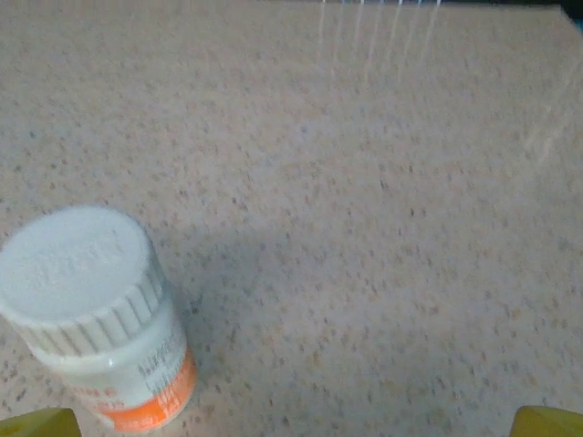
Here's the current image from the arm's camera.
Is the white-capped pill bottle's width under 20 millimetres? True or false? false
distance from camera to the white-capped pill bottle? Tell me briefly. Around 105 millimetres.
